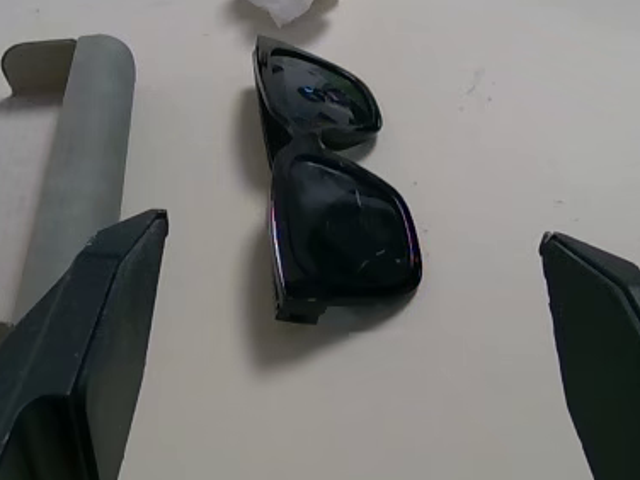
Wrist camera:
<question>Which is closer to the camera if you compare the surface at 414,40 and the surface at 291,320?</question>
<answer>the surface at 291,320</answer>
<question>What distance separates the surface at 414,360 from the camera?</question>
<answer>211 mm</answer>
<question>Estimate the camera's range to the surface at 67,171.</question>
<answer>226 mm</answer>
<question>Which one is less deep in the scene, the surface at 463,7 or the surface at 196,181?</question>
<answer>the surface at 196,181</answer>
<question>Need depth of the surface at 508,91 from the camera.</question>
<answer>304 mm</answer>
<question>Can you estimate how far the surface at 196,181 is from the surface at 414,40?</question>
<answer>141 mm</answer>
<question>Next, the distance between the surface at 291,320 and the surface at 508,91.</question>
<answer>163 mm</answer>
